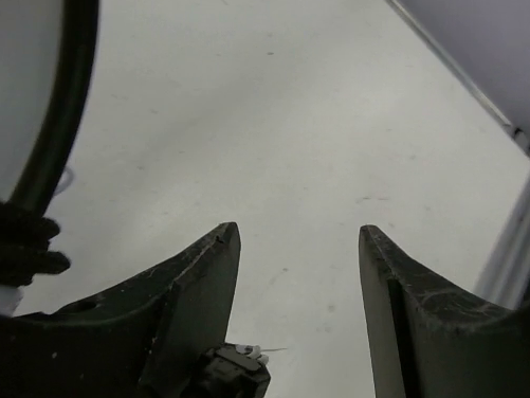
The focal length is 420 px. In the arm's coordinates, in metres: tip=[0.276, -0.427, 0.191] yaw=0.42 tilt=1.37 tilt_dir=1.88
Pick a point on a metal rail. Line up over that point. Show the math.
Metal rail: at (522, 214)
Spot straight below the gripper: (191, 307)
Error right in the image: about 0.370 m
Error up in the image: about 0.138 m
Image right, in the arm's axes = (cos(yaw), sin(yaw)) = (cos(0.42), sin(0.42)) = (0.913, 0.408)
Image up, in the arm's axes = (-sin(yaw), cos(yaw)) = (-0.408, 0.913)
Move = error right * image right + error up * image up = 0.370 * (0.913, 0.408) + 0.138 * (-0.408, 0.913) = (0.282, 0.277) m
New position = tip + move = (0.276, -0.427) + (0.282, 0.277) = (0.558, -0.150) m
Length of the move = sqrt(0.282^2 + 0.277^2) = 0.395 m
Lined up to begin with (within 0.02 m)? 0.395 >= 0.02, so no
